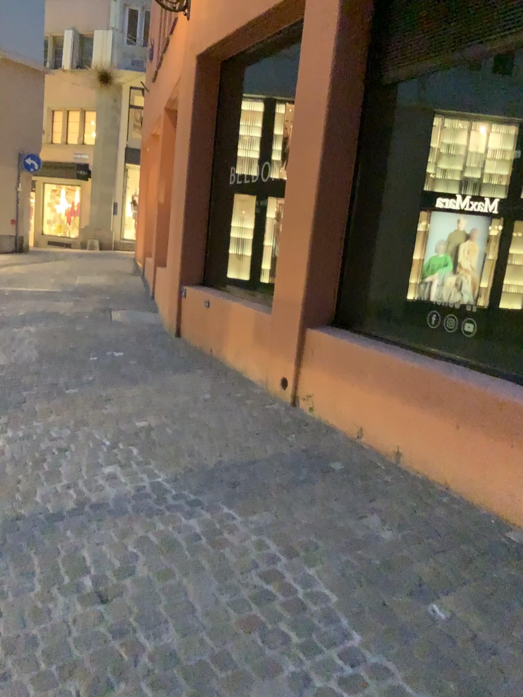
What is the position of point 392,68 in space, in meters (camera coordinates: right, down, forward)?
(0.92, -1.91, 4.06)

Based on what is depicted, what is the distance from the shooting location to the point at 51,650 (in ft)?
6.07

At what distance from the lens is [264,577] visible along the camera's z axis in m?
2.29

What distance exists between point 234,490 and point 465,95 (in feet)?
8.82

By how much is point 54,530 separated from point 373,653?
146 centimetres

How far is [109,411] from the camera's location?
425 centimetres

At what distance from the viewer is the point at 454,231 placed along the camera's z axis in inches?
141

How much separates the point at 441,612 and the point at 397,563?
32 cm

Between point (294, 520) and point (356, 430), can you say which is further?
point (356, 430)

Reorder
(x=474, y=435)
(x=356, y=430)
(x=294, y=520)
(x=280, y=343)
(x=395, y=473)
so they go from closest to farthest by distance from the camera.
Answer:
(x=294, y=520) < (x=474, y=435) < (x=395, y=473) < (x=356, y=430) < (x=280, y=343)

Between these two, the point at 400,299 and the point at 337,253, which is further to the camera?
the point at 337,253

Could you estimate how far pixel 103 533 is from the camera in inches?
101

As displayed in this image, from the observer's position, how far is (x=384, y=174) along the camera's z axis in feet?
13.8

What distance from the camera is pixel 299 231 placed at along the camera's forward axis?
4500 mm

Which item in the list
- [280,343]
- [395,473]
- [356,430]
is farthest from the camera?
[280,343]

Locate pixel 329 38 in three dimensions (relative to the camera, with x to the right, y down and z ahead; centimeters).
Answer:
(52, -226, 433)

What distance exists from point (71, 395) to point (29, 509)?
6.26 feet

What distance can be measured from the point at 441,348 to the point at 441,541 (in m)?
1.35

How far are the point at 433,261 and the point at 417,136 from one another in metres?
0.87

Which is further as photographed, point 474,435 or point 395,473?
point 395,473

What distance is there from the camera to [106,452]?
11.5ft

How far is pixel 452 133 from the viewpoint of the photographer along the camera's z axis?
3.60 meters

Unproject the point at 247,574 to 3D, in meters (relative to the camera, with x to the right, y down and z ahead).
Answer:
(-0.05, 0.93, 2.31)
